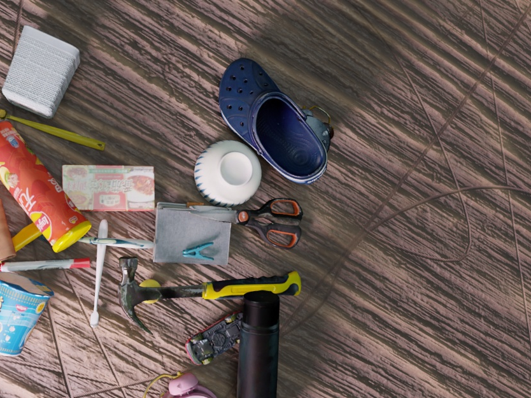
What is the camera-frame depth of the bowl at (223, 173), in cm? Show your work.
Opposite edges: (193, 173), (261, 173)
True size across the line of sight ~ 11.6 cm
Apparent size = 261 - 193 = 68 px
Focal length ~ 580 px
Distance from the camera = focal length * true size / apparent size = 580 * 11.6 / 68 = 98.9 cm
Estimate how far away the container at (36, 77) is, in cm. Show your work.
Opposite edges: (55, 37), (23, 108)
True size across the line of sight ~ 12.4 cm
Apparent size = sqrt((55 - 23)**2 + (108 - 37)**2) = 78 px
Distance from the camera = focal length * true size / apparent size = 580 * 12.4 / 78 = 92.2 cm
